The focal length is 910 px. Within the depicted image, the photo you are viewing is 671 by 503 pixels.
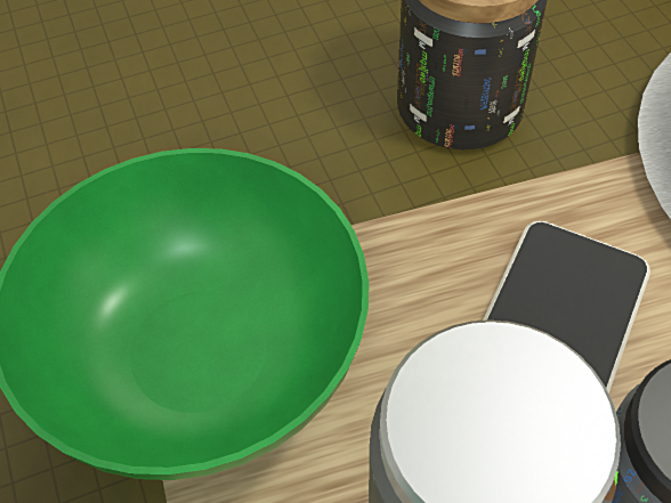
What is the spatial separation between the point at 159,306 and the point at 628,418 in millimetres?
251

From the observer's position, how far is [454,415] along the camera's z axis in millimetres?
286

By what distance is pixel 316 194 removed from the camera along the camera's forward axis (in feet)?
1.462

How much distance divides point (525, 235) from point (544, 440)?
22.3cm

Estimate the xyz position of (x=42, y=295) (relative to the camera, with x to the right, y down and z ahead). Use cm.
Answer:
(-14.3, 2.2, 44.6)

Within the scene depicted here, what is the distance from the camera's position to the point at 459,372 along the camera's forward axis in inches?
11.57

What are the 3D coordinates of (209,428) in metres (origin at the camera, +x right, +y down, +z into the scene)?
(-0.060, 0.084, 0.435)

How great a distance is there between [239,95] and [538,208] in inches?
7.84

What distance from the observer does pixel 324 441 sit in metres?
0.435

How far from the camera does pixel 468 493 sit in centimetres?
27.2

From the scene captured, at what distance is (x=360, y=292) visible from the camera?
419 mm

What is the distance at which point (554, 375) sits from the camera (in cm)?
29.2

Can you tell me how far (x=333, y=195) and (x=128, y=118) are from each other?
0.142 metres

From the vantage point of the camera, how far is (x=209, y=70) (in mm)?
582
